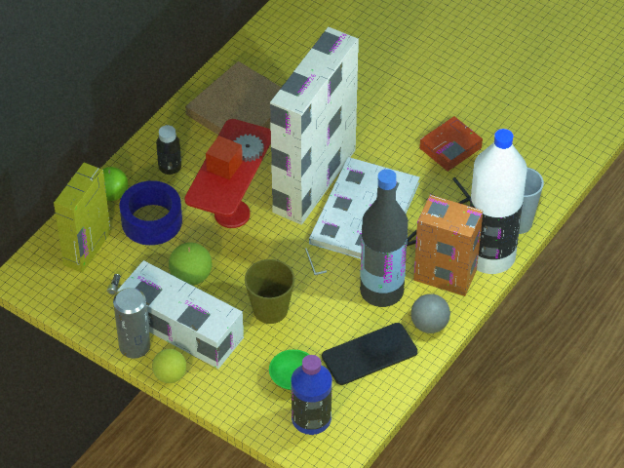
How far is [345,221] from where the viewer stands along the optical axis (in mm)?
3552

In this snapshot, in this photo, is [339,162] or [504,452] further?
[504,452]

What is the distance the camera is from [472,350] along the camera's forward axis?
14.769 ft

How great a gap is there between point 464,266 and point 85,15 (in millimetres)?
785

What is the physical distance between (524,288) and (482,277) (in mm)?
1131

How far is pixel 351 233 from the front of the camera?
139.20 inches

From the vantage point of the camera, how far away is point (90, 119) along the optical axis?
368.0 centimetres

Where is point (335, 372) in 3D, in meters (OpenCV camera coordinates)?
(0.040, 0.231, 3.361)

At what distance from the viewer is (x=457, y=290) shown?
11.365 feet

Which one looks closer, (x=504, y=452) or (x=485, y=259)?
(x=485, y=259)

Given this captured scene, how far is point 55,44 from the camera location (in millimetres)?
3455

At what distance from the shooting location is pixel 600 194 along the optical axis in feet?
15.70

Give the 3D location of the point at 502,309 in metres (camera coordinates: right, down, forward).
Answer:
(0.431, 0.171, 4.573)

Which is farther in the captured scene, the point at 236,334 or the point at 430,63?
the point at 430,63

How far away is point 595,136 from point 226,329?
0.82 meters

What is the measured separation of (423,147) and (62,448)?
1.10 m

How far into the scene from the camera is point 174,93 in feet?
12.84
